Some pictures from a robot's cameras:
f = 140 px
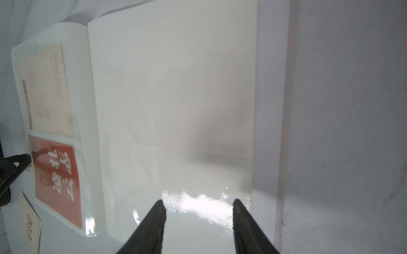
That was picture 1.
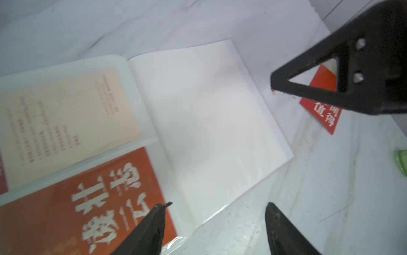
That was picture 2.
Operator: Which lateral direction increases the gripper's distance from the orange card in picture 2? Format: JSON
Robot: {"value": "right"}
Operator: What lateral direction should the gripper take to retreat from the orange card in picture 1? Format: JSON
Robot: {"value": "right"}
